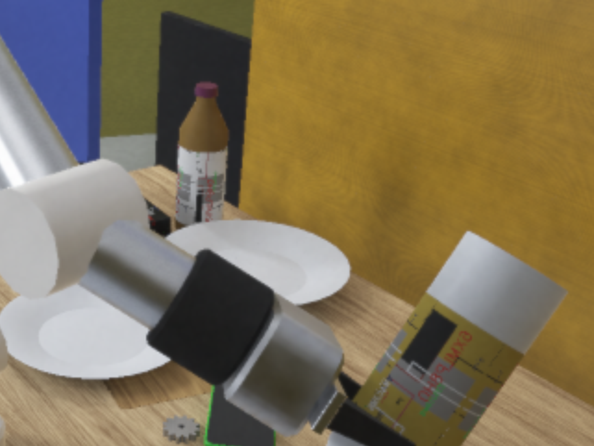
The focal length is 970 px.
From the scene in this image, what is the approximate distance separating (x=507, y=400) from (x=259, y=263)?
0.376m

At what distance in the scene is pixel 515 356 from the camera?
53.5 cm

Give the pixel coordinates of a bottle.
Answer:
(419, 406)

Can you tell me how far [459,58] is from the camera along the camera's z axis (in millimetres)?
1358

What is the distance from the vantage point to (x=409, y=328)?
0.545 meters

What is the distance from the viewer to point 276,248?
1.346 meters

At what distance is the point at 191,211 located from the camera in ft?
4.463

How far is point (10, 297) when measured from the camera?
1.160 m

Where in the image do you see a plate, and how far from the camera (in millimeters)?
[272,256], 1330 millimeters

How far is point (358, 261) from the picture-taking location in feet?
5.214

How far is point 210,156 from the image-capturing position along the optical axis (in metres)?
1.328

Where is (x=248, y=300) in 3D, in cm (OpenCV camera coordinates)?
(-2.6, 4.1, 52.0)

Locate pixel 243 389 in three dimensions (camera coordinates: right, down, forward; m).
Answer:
(-0.028, 0.086, 0.503)
